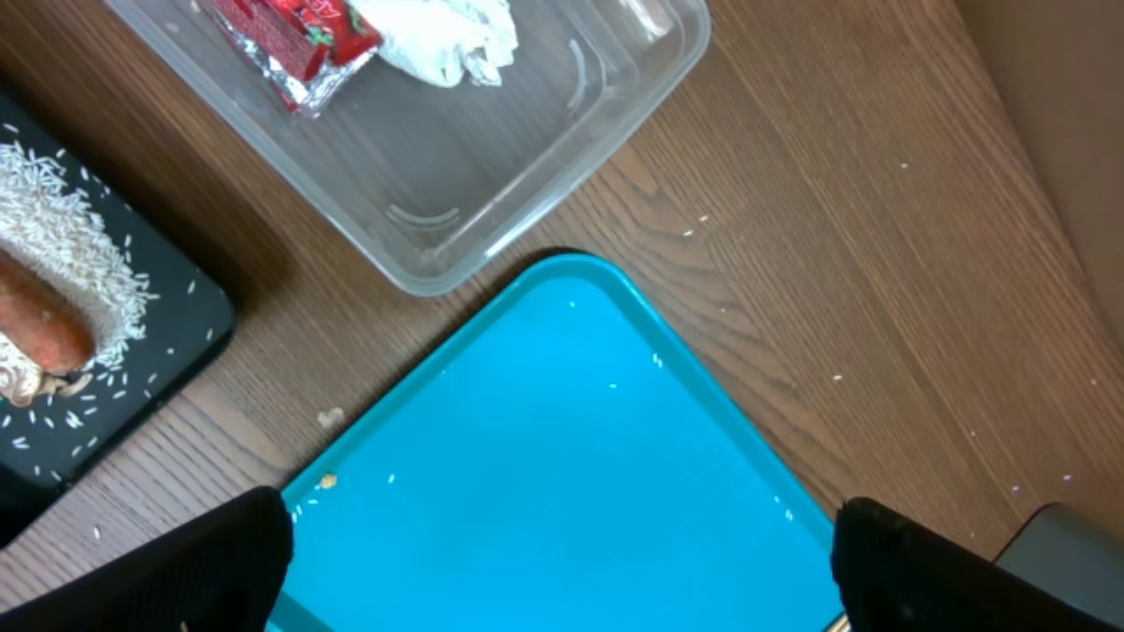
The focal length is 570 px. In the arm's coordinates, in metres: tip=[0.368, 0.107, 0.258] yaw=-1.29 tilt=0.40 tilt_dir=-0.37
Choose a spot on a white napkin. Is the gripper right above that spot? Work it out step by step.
White napkin: at (450, 35)
Spot straight below the gripper: (454, 315)
Gap right in the picture ≈ -0.003 m
Gap up in the picture ≈ 0.145 m
Picture right, in the arm's axes = (cos(yaw), sin(yaw)) = (cos(-1.29), sin(-1.29)) = (0.277, -0.961)
Picture up, in the arm's axes = (-sin(yaw), cos(yaw)) = (0.961, 0.277)
Move = gap right × picture right + gap up × picture up = -0.003 × (0.277, -0.961) + 0.145 × (0.961, 0.277) = (0.139, 0.043) m
New position = tip + move = (0.368, 0.107) + (0.139, 0.043) = (0.507, 0.150) m
Length of the move = √(0.139² + 0.043²) = 0.145 m
Lined up (within 0.02 m)? 0.145 ≥ 0.02, so no
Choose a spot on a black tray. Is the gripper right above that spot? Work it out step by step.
Black tray: at (188, 316)
Spot straight below the gripper: (454, 315)
Gap right in the picture ≈ -0.138 m
Gap up in the picture ≈ 0.004 m
Picture right, in the arm's axes = (cos(yaw), sin(yaw)) = (cos(-1.29), sin(-1.29)) = (0.277, -0.961)
Picture up, in the arm's axes = (-sin(yaw), cos(yaw)) = (0.961, 0.277)
Move = gap right × picture right + gap up × picture up = -0.138 × (0.277, -0.961) + 0.004 × (0.961, 0.277) = (-0.034, 0.134) m
New position = tip + move = (0.368, 0.107) + (-0.034, 0.134) = (0.334, 0.241) m
Length of the move = √((-0.034)² + 0.134²) = 0.138 m
Lined up (within 0.02 m)? 0.138 ≥ 0.02, so no
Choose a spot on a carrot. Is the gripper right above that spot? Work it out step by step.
Carrot: at (44, 327)
Spot straight below the gripper: (454, 315)
Gap right in the picture ≈ -0.199 m
Gap up in the picture ≈ 0.000 m
Picture right, in the arm's axes = (cos(yaw), sin(yaw)) = (cos(-1.29), sin(-1.29)) = (0.277, -0.961)
Picture up, in the arm's axes = (-sin(yaw), cos(yaw)) = (0.961, 0.277)
Move = gap right × picture right + gap up × picture up = -0.199 × (0.277, -0.961) + 0.000 × (0.961, 0.277) = (-0.055, 0.191) m
New position = tip + move = (0.368, 0.107) + (-0.055, 0.191) = (0.313, 0.298) m
Length of the move = √((-0.055)² + 0.191²) = 0.199 m
Lined up (within 0.02 m)? 0.199 ≥ 0.02, so no
